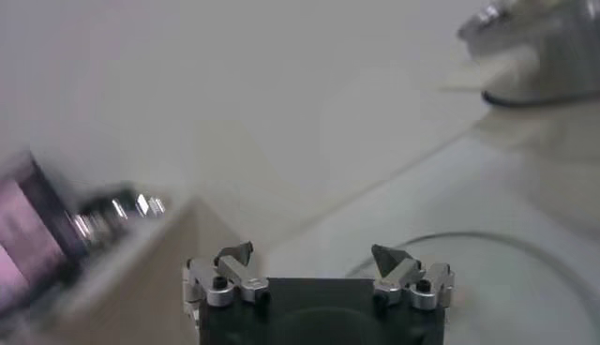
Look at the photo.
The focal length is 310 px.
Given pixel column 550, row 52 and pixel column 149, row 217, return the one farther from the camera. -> Pixel column 149, row 217.
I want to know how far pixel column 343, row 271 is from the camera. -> 45.7 centimeters.
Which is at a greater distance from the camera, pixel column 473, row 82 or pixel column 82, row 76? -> Pixel column 82, row 76.
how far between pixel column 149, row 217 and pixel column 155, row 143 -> 15.0 centimeters.
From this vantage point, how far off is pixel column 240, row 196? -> 66.3 centimeters.
